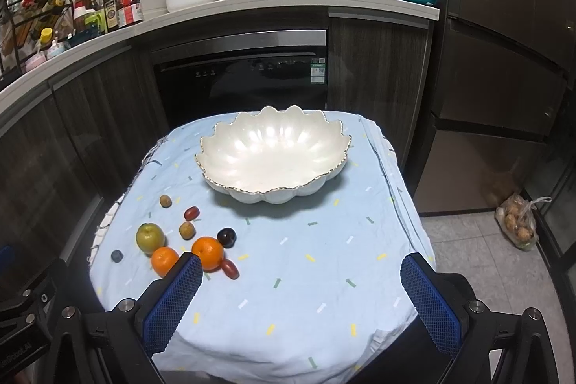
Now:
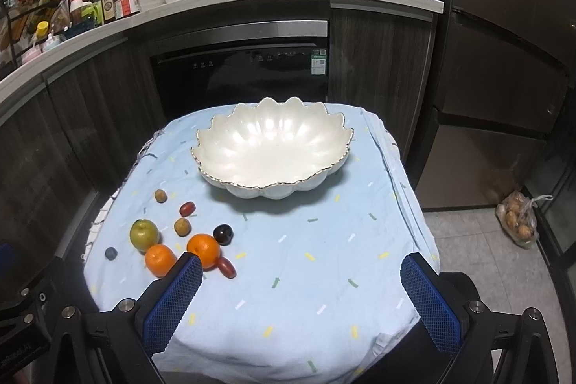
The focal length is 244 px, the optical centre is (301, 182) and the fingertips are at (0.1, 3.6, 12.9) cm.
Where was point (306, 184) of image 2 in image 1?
[305, 189]
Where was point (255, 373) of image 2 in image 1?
[258, 370]
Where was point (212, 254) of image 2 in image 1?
[216, 256]
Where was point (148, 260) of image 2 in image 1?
[154, 262]
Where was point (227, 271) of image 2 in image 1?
[230, 272]
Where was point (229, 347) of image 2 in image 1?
[232, 345]
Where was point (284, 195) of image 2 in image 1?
[285, 200]
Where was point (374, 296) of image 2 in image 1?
[373, 296]
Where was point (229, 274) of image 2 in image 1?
[232, 275]
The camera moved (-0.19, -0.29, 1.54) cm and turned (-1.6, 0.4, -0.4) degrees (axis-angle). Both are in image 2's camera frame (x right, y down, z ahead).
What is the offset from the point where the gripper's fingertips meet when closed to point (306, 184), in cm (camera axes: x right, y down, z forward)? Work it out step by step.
Same point in image 1: (305, 189)
Lens distortion: small
Corrected for the turn = (305, 189) rotated by (1.6, -0.4, 0.4) degrees = (303, 182)
Disparity in x = 303 − 306 = -3 px, too small to triangulate
Estimated depth ≈ 33.9 cm
Right of the camera = (x − centre x) × depth ÷ focal length = (306 − 301) × 33.9 ÷ 244 = 0.7 cm
Down from the camera = (y − centre y) × depth ÷ focal length = (184 − 182) × 33.9 ÷ 244 = 0.3 cm
Offset = (right, down, depth) − fingertips = (0.7, 0.3, 33.9) − (0.1, 3.6, 12.9) = (0.6, -3.3, 21.0) cm
Between the fingers? no
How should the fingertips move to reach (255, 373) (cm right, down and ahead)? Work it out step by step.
Same point in image 1: (258, 370)
Lens distortion: too large to triangulate
Estimated depth ≈ 20.9 cm
Right of the camera ≈ -5.2 cm
Down from the camera ≈ 21.6 cm
Offset = (right, down, depth) − fingertips = (-5.2, 21.6, 20.9) − (0.1, 3.6, 12.9) = (-5.3, 18.0, 8.0) cm
Between the fingers? no
